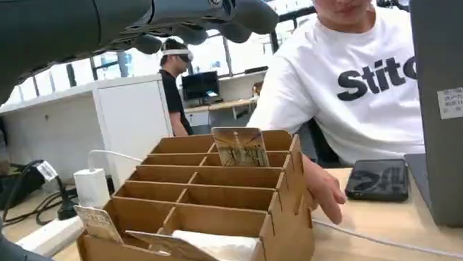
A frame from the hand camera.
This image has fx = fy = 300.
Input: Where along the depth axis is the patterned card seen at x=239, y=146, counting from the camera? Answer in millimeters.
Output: Roughly 303mm
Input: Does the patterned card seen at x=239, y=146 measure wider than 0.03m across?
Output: Yep
